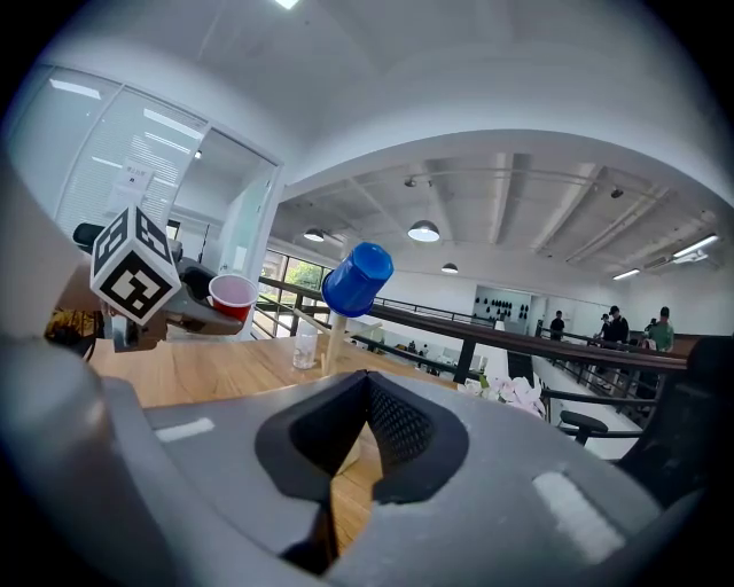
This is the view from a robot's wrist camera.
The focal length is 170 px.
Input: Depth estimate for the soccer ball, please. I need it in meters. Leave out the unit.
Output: Not found
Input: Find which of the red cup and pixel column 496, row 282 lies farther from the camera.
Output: pixel column 496, row 282
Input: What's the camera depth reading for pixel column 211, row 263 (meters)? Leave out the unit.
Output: 1.44
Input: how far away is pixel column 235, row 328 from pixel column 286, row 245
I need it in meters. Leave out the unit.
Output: 5.17
